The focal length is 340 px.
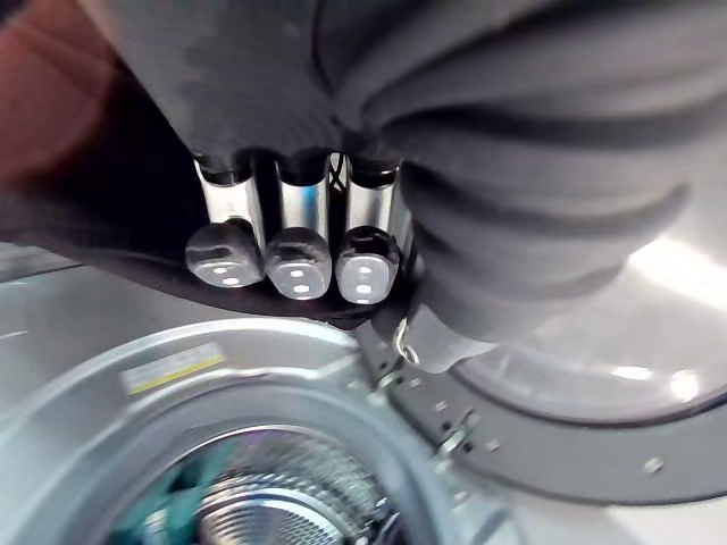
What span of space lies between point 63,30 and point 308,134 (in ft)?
0.41

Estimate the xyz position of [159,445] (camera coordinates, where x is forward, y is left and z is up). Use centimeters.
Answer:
(27.3, 16.8, -12.8)

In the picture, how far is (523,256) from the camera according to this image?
0.07 metres

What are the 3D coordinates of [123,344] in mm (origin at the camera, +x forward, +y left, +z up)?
(302, 217, -54)

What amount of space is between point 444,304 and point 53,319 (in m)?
0.36

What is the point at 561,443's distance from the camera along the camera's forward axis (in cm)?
28.4

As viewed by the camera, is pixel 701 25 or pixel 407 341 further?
pixel 407 341

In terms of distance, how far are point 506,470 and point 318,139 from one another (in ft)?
1.07

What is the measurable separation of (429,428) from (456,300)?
0.29m

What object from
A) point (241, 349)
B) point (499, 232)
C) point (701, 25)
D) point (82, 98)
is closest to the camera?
point (701, 25)

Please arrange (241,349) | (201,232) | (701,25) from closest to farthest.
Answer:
(701,25)
(201,232)
(241,349)

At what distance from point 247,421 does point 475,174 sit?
1.065ft

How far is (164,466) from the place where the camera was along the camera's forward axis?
0.27 metres

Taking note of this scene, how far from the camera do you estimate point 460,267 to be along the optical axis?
75 mm

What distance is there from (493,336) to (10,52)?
0.643ft

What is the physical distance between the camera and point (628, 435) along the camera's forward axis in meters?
0.26

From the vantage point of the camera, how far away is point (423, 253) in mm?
80

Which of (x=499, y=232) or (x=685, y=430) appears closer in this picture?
(x=499, y=232)

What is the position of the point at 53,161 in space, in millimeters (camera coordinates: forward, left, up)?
(140, 130, 49)

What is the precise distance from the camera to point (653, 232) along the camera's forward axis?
0.196ft

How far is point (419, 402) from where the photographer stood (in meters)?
0.34

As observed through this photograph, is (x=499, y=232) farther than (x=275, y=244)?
No

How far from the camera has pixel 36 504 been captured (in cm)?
21.9
